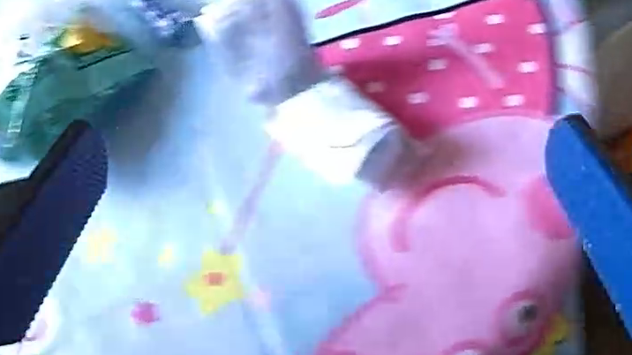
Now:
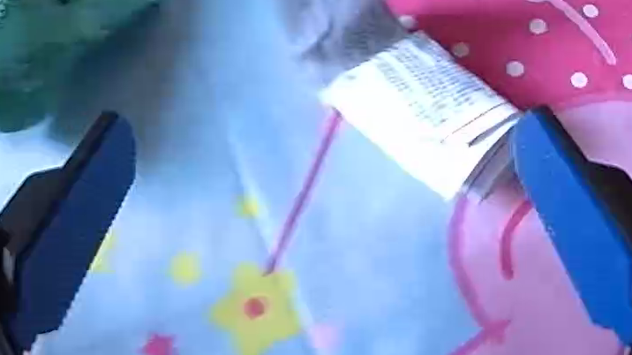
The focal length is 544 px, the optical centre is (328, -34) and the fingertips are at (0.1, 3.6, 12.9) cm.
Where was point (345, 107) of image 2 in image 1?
[278, 134]
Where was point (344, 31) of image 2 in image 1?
[278, 78]
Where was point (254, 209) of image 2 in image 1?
[217, 211]
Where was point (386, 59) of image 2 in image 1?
[307, 97]
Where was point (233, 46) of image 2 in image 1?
[207, 96]
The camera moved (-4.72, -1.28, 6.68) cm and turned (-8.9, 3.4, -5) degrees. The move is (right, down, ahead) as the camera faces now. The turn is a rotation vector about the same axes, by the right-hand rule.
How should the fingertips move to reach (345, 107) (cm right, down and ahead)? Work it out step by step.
Same point in image 1: (278, 134)
Lens distortion: small
With the camera's turn undone = (278, 134) rotated by (8.9, -3.4, 5) degrees = (237, 40)
Parallax in x = 237 - 345 = -108 px
Pixels from centre = 237 - 328 = -91 px
Depth = (focal length * move right - pixels from centre * move ahead) / parallax = (544 * (-4.72) - (-91) * 6.68) / (-108) = (-2567.68 - (-607.88)) / (-108) = -1959.8 / (-108) = 18.1 cm
Right of the camera = (x - centre x) * depth / focal length = (345 - 328) * 18.1 / 544 = 0.6 cm
Down from the camera = (y - centre y) * depth / focal length = (107 - (-34)) * 18.1 / 544 = 4.7 cm
From the fingertips = (right, down, depth) - fingertips = (0.6, 4.7, 18.1) - (0.1, 3.6, 12.9) = (0.5, 1.1, 5.2) cm
Is that point where the fingertips would close? no
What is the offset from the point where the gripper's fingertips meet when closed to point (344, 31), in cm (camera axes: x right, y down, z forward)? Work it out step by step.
Same point in image 1: (278, 78)
Lens distortion: small
With the camera's turn undone = (278, 78) rotated by (8.9, -3.4, 5) degrees = (241, -14)
Parallax in x = 241 - 344 = -103 px
Pixels from centre = 241 - 328 = -87 px
Depth = (focal length * move right - pixels from centre * move ahead) / parallax = (544 * (-4.72) - (-87) * 6.68) / (-103) = (-2567.68 - (-581.16)) / (-103) = -1986.52 / (-103) = 19.3 cm
Right of the camera = (x - centre x) * depth / focal length = (344 - 328) * 19.3 / 544 = 0.6 cm
Down from the camera = (y - centre y) * depth / focal length = (31 - (-34)) * 19.3 / 544 = 2.3 cm
From the fingertips = (right, down, depth) - fingertips = (0.6, 2.3, 19.3) - (0.1, 3.6, 12.9) = (0.5, -1.3, 6.4) cm
Is that point where the fingertips would close? no
